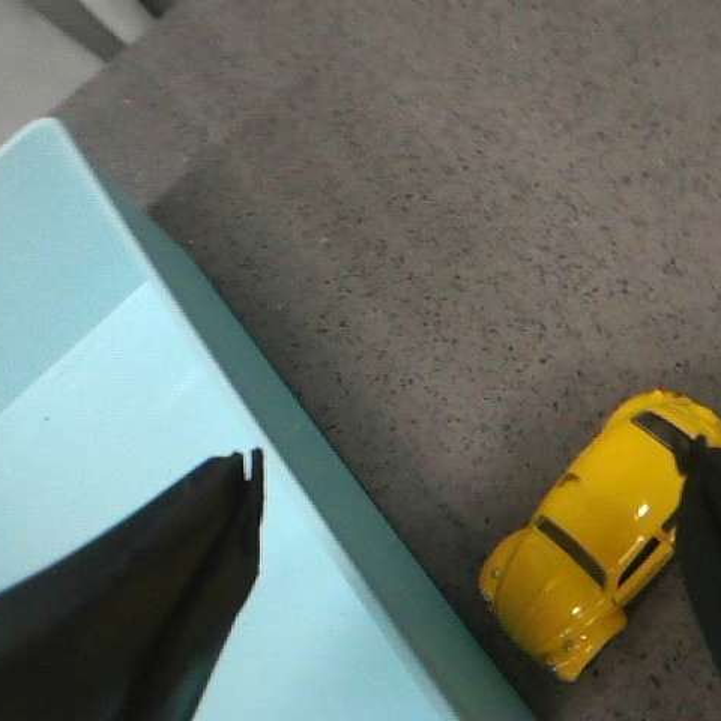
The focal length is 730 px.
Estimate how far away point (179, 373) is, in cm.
36.9
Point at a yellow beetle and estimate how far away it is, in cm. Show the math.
Pixel: (558, 582)
Edges: (514, 639), (713, 412)
Size in pixels = sqrt((713 - 514)^2 + (639 - 412)^2) = 302 px
Real size: about 10.4 cm
Distance from the camera = focal length * real size / size in pixels = 730 * 10.4 / 302 = 25.1 cm
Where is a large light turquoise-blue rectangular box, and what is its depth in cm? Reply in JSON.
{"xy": [120, 374], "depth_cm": 38.1}
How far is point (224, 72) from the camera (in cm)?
46.8
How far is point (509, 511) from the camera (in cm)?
28.9
